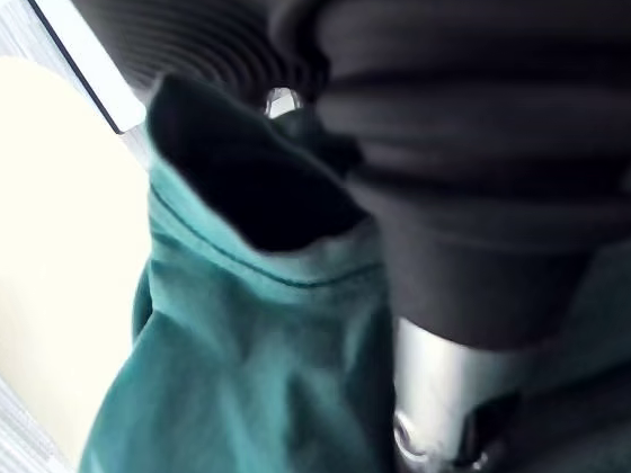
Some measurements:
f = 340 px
As for point <406, 132> and point <595, 322>, the farther away is point <595, 322>.
In camera coordinates, point <160, 422> has a depth of 8 centimetres.
From where the picture was taken, point <169, 71> is about 7 centimetres away.
